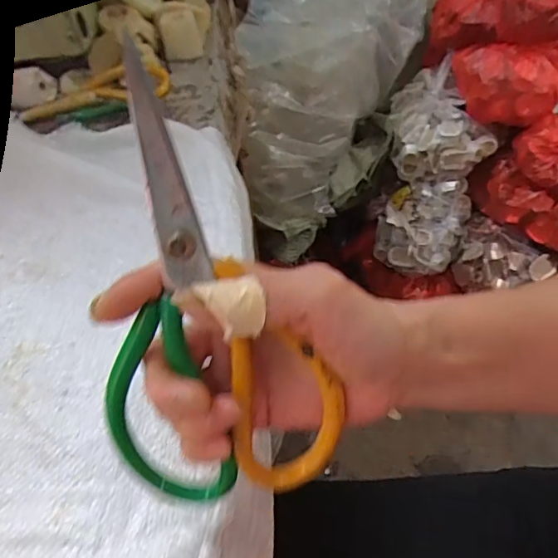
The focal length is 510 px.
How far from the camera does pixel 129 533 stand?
0.828 feet

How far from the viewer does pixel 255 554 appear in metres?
0.28

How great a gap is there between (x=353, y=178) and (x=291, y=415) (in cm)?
89.5

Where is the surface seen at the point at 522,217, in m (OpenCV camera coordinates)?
(0.473, -0.118, 0.989)

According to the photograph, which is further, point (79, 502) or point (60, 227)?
point (60, 227)

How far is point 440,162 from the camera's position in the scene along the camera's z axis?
1017 millimetres

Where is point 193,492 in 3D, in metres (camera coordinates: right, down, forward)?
(-0.040, 0.100, 0.239)

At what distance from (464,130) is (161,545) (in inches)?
37.60

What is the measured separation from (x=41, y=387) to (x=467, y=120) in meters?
0.94

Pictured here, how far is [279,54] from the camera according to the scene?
931mm

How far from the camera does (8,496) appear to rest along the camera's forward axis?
0.27 meters

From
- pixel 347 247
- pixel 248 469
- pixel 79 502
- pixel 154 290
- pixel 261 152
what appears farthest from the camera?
pixel 347 247

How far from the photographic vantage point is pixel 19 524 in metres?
0.26

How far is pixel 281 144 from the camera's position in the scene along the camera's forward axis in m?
0.94

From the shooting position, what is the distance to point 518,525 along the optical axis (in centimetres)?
38.0

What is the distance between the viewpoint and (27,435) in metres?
0.29

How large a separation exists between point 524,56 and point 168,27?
72.7 cm

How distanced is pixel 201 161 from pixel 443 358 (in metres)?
0.27

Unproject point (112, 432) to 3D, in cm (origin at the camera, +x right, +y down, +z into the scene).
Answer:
(-7.5, 6.9, 23.0)

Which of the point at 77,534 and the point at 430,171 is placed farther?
the point at 430,171

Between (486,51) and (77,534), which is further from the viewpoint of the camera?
(486,51)

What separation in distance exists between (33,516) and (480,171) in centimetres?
100.7

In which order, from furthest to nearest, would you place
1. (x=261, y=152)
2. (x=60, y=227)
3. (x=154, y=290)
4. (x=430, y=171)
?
(x=430, y=171), (x=261, y=152), (x=60, y=227), (x=154, y=290)
